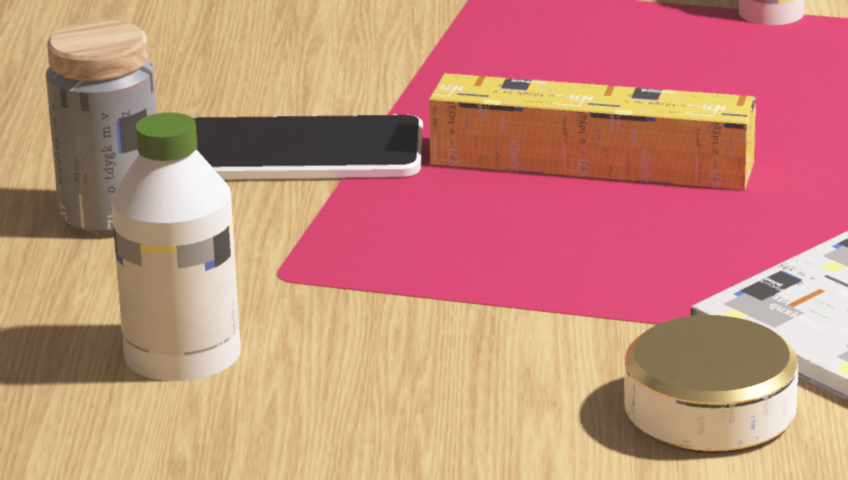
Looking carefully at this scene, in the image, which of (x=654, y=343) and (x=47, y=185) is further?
(x=47, y=185)

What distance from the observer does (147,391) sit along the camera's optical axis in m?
1.453

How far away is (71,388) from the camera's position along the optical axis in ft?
4.781

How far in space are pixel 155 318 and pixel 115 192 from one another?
0.067 meters

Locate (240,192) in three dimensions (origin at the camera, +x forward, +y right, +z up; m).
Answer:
(1.656, -0.107, 0.028)

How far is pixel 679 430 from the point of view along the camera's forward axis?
1.379 metres

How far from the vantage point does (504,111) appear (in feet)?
5.421

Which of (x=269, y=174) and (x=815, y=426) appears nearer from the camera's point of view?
(x=815, y=426)

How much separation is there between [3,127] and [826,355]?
567mm

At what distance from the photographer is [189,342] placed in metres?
1.452

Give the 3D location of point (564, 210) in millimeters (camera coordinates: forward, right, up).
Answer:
(1623, 80, 17)

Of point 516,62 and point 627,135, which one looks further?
point 516,62

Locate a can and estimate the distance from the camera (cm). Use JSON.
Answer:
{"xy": [711, 383], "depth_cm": 137.6}

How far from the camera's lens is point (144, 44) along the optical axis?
1578 mm

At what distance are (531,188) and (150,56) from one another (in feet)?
1.040

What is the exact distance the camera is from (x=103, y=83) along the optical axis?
1.567 metres

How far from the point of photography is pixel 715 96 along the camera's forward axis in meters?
1.653

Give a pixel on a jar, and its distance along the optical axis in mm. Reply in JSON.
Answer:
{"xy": [96, 114], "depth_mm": 1571}

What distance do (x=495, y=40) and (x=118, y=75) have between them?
354 millimetres
